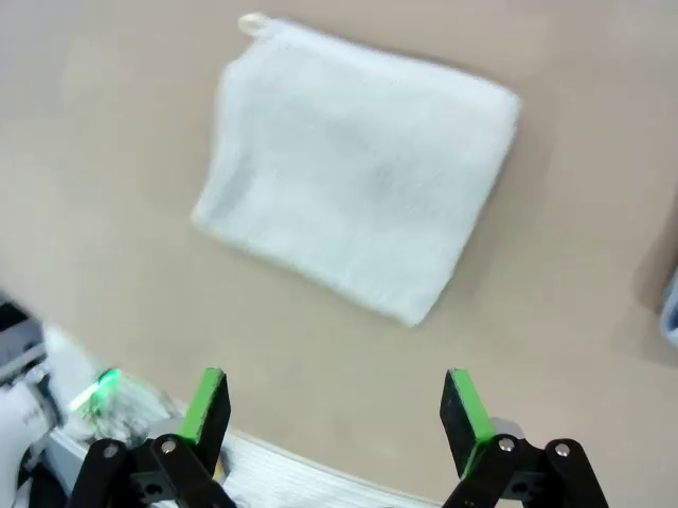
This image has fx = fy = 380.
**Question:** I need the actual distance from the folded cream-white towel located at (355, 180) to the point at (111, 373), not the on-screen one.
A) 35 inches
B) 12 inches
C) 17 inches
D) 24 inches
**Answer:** D)

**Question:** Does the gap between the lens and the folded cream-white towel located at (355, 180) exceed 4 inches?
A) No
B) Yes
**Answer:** B)

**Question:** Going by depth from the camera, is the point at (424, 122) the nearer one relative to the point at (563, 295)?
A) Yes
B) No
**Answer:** A)

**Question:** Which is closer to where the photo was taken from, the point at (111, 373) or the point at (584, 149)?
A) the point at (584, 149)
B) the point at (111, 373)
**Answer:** A)

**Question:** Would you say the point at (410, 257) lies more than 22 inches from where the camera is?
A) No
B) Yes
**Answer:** A)

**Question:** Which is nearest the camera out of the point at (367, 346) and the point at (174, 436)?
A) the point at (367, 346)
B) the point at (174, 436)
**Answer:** B)

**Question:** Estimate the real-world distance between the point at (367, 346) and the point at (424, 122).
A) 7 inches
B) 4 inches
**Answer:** A)

